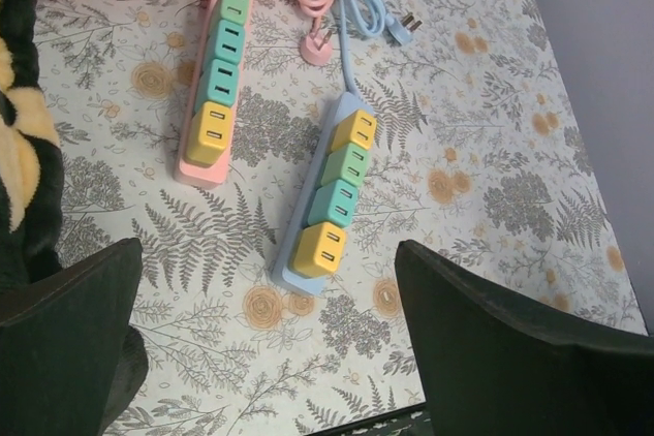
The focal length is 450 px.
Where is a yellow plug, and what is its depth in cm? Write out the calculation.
Position in the image: (208, 142)
Opposite edges: (203, 165), (217, 104)
Apparent size = √((217 − 203)² + (165 − 104)²) = 63 px
Real size ≈ 5.2 cm
Distance = focal length × real size / apparent size = 450 × 5.2 / 63 = 37.1 cm
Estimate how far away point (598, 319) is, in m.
0.626
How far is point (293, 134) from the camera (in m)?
0.481
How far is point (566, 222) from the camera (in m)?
0.660
